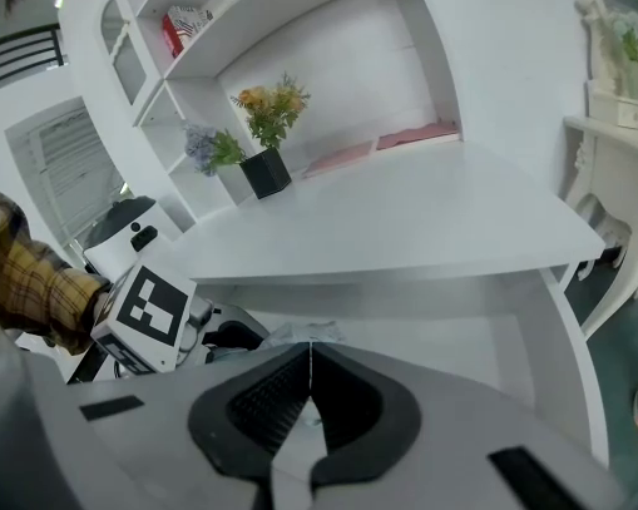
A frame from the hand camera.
closer one (the spot at pixel (268, 108), the spot at pixel (340, 159))	the spot at pixel (268, 108)
depth at the drawer floor at (465, 340)	18cm
estimated depth of the spot at pixel (334, 219)	25cm
